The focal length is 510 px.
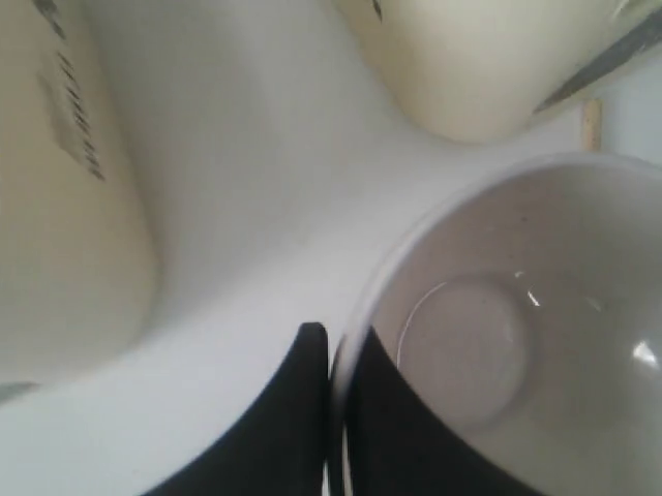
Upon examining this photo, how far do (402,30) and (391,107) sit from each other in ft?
0.229

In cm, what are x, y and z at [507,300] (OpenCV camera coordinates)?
(5.8, 2.5, 16.7)

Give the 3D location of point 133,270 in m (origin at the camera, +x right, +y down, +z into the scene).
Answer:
(-0.087, 0.020, 0.229)

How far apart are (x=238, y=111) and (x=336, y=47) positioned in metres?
0.063

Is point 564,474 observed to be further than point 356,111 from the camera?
No

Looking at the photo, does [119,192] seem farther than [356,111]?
No

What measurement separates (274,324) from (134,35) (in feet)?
0.582

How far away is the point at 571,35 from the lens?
0.175 metres

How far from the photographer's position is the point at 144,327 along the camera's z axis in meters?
0.247

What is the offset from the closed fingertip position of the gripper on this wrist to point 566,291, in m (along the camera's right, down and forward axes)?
(0.071, -0.011, 0.038)

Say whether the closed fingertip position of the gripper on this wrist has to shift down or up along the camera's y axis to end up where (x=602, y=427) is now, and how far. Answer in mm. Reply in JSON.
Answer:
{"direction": "down", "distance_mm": 27}

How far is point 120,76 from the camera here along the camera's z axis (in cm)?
27.8

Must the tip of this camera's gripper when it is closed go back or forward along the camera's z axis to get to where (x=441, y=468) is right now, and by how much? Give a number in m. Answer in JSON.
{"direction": "back", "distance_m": 0.055}

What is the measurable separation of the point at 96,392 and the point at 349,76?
20.0 centimetres

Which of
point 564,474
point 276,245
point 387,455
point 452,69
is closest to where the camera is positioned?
point 387,455

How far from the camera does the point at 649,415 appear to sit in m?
0.145

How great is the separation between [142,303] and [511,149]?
0.644 ft

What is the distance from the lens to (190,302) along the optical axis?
249 mm

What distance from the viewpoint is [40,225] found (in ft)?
0.507

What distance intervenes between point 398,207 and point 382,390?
174 millimetres

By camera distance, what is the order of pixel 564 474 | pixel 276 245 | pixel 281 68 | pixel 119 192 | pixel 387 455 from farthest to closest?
pixel 281 68 → pixel 276 245 → pixel 119 192 → pixel 564 474 → pixel 387 455

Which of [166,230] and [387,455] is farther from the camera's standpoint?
[166,230]

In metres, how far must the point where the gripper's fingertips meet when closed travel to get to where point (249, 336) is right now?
0.132

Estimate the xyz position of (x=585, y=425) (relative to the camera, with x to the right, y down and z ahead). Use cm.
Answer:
(7.6, 6.0, 15.3)

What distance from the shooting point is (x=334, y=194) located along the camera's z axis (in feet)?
0.844

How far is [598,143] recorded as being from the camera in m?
0.256

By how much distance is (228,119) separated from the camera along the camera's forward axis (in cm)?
27.0
